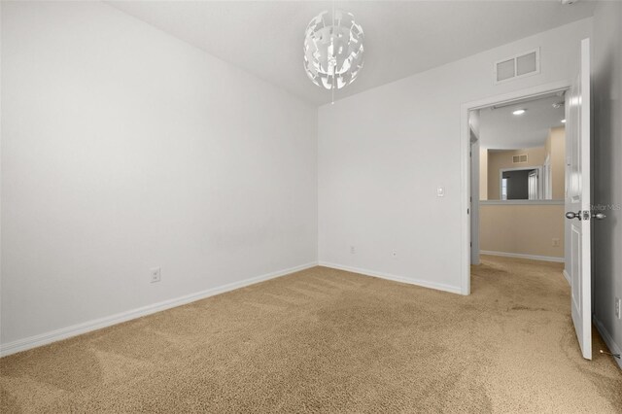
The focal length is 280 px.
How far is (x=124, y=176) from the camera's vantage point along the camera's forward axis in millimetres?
2391

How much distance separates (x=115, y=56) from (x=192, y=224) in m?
1.60

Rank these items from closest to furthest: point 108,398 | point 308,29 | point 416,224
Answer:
point 108,398, point 308,29, point 416,224

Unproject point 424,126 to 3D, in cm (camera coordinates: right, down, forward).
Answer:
(139, -99, 339)

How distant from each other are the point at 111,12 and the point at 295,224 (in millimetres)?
3001

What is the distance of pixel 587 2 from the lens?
2.23 meters

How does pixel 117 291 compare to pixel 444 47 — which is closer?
pixel 117 291

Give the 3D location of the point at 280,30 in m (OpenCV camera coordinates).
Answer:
(-0.29, -1.65, 2.58)

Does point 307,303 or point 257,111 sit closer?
point 307,303

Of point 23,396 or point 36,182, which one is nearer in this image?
point 23,396

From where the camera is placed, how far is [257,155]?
355 cm

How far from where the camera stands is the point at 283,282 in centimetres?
354

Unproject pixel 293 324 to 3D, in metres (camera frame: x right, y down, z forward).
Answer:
(-0.15, 0.98, 2.31)

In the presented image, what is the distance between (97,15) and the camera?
7.30 ft

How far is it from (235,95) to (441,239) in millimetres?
2992

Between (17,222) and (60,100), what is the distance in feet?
3.04

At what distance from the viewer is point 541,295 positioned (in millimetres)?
2994

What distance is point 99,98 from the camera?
2.25m

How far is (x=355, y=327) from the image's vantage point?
2.25 metres

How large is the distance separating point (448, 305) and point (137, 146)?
10.8 ft

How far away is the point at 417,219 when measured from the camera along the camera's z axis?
11.4ft

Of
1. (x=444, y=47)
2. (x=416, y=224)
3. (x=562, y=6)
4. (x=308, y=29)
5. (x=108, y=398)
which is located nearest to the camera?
(x=108, y=398)

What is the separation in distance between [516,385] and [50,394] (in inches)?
98.5
